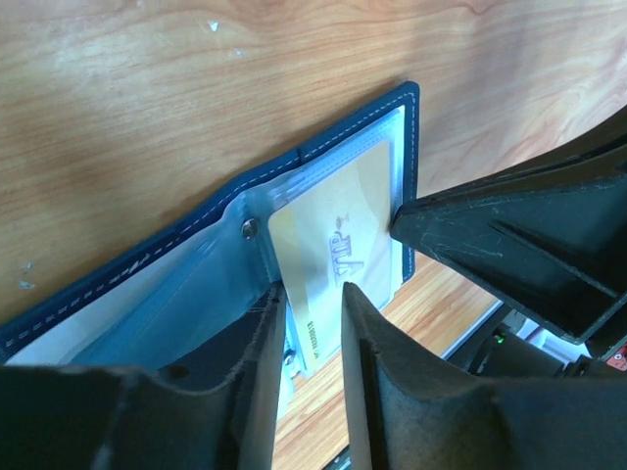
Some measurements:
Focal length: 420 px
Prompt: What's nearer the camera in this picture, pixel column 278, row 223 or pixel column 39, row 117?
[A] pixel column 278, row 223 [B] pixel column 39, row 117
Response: B

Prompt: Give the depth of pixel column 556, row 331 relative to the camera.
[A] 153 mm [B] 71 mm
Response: A

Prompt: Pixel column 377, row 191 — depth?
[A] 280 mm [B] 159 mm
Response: B

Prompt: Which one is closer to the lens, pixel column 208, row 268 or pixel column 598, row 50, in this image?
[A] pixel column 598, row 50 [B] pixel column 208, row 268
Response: B

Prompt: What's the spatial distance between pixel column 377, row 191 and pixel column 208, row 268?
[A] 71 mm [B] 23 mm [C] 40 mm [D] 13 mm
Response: A

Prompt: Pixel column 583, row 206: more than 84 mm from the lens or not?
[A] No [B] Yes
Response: B

